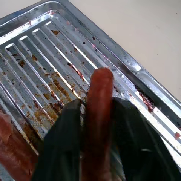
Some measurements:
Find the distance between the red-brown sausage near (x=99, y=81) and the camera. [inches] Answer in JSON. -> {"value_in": 3.7}
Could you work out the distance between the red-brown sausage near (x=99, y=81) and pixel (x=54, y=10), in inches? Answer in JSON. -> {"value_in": 3.8}
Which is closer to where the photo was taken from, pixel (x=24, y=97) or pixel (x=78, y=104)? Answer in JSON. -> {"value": "pixel (x=78, y=104)"}
